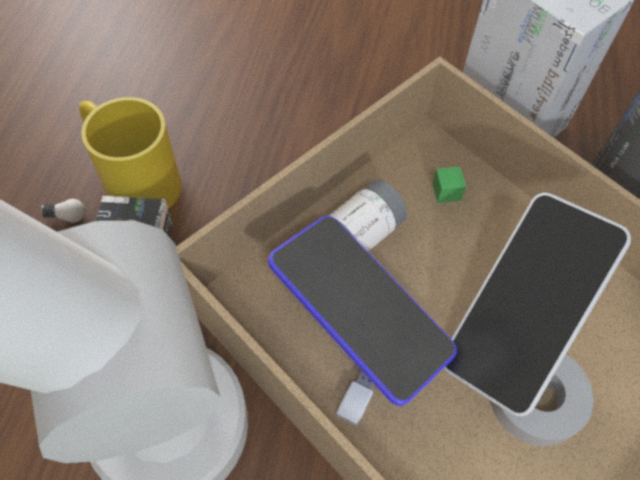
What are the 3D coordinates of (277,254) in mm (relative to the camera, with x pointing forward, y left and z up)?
(483, 32, -11)

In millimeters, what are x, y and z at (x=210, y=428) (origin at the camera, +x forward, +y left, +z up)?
(448, 75, -130)

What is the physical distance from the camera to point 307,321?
1.721 ft

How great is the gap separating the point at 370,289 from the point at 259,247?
118mm

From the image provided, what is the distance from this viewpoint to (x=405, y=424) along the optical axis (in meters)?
0.485

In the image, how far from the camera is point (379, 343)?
18.43 inches

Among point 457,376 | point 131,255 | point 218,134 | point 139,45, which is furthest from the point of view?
point 139,45

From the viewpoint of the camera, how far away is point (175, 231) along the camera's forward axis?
0.568 m

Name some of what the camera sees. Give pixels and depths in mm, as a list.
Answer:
- bulb (65, 210): 555 mm
- phone (363, 309): 479 mm

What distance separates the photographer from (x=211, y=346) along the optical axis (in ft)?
1.690

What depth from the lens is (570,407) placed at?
0.475 meters

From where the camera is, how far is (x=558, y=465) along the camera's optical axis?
47.2 centimetres

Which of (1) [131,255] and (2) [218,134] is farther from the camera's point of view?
(2) [218,134]

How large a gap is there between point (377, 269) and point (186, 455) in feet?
0.628

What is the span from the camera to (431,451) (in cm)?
47.5

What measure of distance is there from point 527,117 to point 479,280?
0.155 metres

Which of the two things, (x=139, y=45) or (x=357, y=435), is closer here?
(x=357, y=435)

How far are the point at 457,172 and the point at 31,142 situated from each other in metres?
0.397
